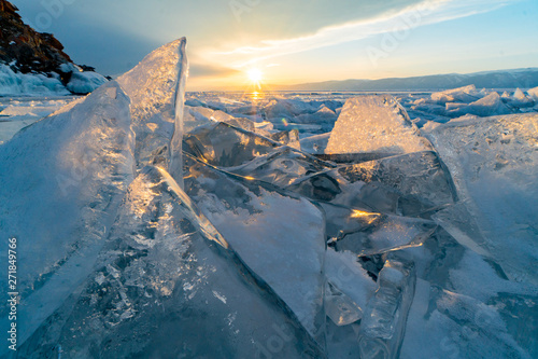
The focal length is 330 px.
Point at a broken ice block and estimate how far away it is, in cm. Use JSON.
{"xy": [170, 292], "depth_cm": 60.1}
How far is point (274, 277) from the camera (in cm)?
72.7
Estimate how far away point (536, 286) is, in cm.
86.0
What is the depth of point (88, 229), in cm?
74.3
